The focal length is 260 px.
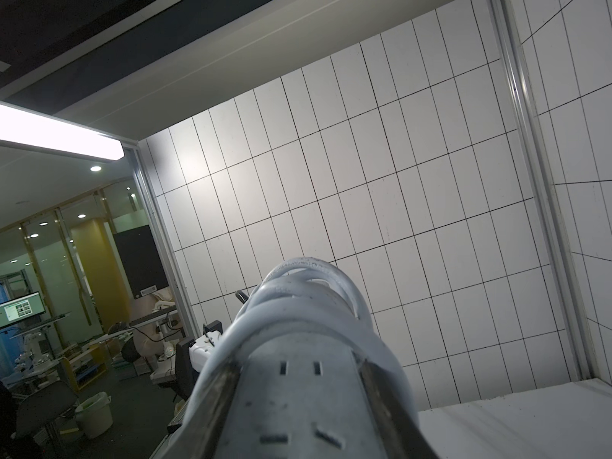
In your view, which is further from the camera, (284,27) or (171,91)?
(171,91)

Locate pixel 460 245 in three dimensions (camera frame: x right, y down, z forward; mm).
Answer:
(407, 40, 688)

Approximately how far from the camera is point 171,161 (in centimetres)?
75.0

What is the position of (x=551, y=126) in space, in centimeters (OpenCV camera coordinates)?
(54.6, -21.4, 58.2)

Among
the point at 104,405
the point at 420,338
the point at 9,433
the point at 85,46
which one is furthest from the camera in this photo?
the point at 104,405

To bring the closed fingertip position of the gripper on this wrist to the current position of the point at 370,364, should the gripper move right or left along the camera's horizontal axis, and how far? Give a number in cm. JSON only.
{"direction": "right", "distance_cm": 2.4}

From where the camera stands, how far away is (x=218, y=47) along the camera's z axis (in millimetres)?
1933

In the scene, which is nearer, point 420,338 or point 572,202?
point 572,202

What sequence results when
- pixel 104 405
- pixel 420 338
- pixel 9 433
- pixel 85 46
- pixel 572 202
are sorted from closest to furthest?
pixel 572 202 < pixel 420 338 < pixel 85 46 < pixel 9 433 < pixel 104 405

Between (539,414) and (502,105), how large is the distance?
2.235 feet

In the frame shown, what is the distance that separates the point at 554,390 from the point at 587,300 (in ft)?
0.722

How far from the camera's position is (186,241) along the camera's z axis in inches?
30.41

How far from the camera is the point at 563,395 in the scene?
62.0 cm

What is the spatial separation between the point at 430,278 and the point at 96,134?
2.958 ft

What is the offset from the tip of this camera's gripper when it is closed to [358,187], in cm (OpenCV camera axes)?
(14.2, -15.7, 60.9)

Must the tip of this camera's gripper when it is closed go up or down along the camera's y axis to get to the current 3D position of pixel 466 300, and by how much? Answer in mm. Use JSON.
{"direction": "down", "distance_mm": 127}

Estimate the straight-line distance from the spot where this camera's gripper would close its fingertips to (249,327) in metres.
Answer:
0.026

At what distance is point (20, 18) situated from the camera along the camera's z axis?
159.5 centimetres

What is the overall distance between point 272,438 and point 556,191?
32.57 inches

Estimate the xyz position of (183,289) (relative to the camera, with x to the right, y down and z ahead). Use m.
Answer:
(-0.379, 0.173, 0.784)

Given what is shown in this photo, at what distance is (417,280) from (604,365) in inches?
17.40

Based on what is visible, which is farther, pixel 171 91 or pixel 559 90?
pixel 171 91

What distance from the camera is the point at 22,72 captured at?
1.534 m

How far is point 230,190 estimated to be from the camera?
742 millimetres

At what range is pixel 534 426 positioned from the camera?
0.576 metres

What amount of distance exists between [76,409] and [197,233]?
2883mm

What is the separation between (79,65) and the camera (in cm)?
200.7
